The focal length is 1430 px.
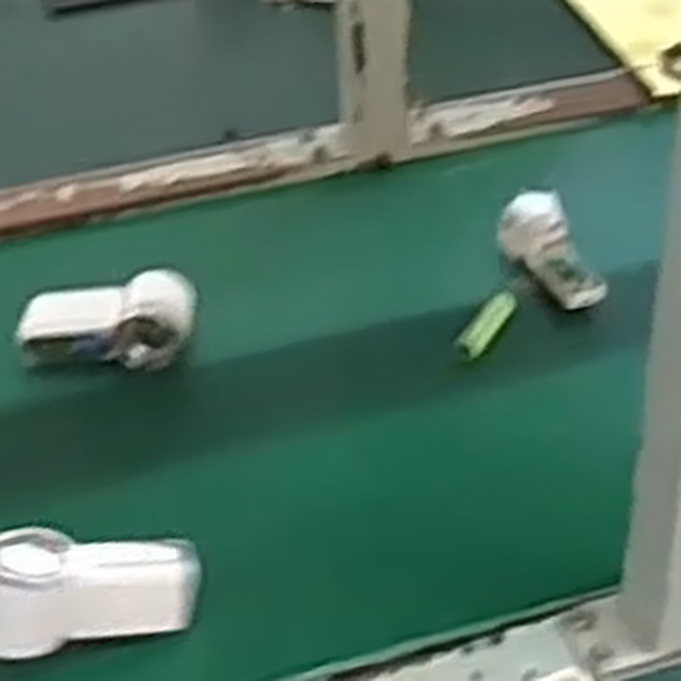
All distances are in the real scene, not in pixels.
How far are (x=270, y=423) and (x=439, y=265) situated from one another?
14.5cm

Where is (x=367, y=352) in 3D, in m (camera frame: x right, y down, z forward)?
(0.017, 0.007, 0.863)

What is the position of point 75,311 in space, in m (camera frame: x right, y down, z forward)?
(-0.149, -0.017, 0.815)

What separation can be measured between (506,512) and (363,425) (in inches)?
4.05

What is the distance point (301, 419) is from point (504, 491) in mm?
132

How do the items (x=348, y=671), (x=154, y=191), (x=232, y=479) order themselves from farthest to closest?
(x=154, y=191), (x=232, y=479), (x=348, y=671)

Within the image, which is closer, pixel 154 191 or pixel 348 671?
pixel 348 671

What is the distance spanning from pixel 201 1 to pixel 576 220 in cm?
41.1

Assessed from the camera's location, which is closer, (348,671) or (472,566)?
(348,671)

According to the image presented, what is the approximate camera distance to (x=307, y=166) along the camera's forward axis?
957 mm

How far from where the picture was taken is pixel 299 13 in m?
1.130

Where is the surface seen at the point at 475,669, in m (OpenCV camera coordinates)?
(0.060, 0.146, 0.640)

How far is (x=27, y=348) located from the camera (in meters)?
0.813

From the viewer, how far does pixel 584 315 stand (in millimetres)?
849

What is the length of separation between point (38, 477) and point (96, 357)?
0.075 metres

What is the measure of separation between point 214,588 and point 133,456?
9.3cm

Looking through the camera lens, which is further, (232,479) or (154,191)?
(154,191)

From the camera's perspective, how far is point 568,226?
88.1 centimetres

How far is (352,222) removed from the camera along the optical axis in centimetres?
92.6

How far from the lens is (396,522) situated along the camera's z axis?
876mm

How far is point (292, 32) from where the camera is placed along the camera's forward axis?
1116 millimetres

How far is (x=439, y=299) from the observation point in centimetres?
87.6

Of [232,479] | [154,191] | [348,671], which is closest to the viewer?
[348,671]
